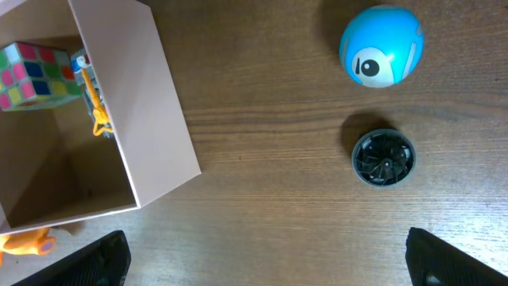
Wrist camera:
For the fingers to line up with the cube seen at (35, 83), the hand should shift 23.5 centimetres left.
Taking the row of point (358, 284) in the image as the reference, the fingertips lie above it.
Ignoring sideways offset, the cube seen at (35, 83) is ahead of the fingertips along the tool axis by 20.9 centimetres.
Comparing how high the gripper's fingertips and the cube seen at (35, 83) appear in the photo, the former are lower.
